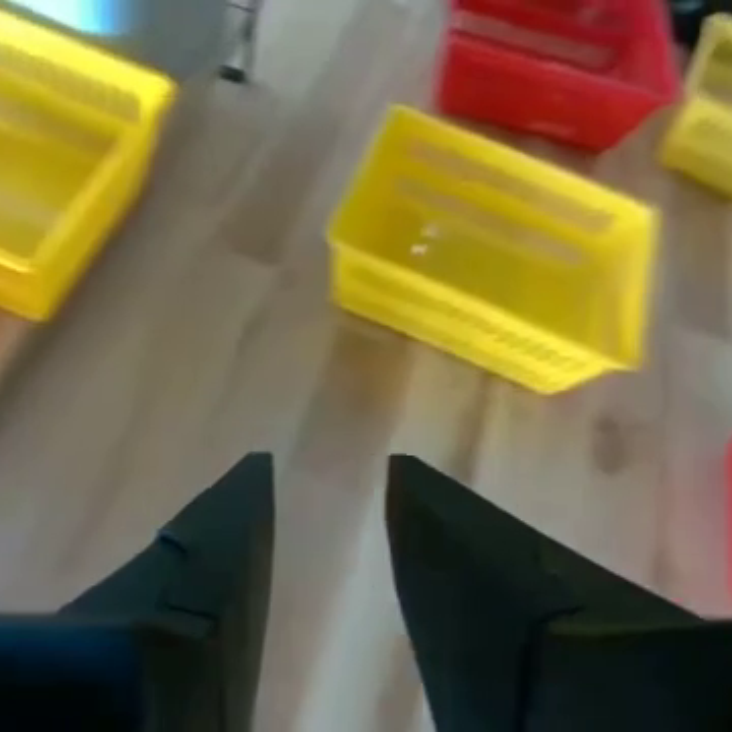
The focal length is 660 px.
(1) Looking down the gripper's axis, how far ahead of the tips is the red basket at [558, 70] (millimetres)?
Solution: Around 345 millimetres.
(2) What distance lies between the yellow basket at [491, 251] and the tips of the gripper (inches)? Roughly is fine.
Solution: Around 12 inches.
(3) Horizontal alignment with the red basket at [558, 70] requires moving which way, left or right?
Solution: Right.
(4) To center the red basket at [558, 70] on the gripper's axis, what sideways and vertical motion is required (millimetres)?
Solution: Right 158 millimetres; up 93 millimetres.
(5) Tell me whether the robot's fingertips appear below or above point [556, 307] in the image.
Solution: Below.
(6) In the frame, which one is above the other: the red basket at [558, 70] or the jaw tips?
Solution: The red basket at [558, 70].
